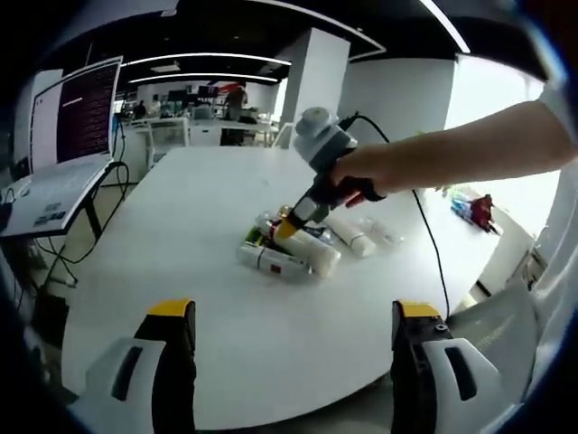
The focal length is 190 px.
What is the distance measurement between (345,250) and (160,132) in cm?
197.1

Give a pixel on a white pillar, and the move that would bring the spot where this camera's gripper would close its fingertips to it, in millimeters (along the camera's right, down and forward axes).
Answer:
[312,77], offset (284, -2138, 2179)

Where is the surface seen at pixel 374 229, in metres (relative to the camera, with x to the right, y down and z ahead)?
(0.203, 0.030, 0.449)

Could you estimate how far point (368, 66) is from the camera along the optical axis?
254.7cm

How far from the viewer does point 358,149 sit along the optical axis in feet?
0.687

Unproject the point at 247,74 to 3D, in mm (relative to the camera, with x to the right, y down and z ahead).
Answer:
(-1384, -4353, 4557)

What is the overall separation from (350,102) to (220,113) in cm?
274.0

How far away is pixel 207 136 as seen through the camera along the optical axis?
199.4 cm

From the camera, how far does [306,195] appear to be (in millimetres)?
248

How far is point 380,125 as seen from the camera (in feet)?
8.663

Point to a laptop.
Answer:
(68,145)

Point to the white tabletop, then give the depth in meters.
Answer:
(181, 235), 0.327 meters

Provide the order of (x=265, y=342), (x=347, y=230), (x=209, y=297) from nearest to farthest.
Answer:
1. (x=265, y=342)
2. (x=209, y=297)
3. (x=347, y=230)

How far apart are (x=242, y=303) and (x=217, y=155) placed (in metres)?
0.792

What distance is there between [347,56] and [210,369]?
3.598 meters

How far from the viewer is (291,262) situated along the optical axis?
289mm

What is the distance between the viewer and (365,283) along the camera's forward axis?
30.5 centimetres

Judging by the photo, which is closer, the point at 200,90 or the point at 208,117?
the point at 208,117

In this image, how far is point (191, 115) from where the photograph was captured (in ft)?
10.625

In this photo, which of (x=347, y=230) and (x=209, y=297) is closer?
(x=209, y=297)
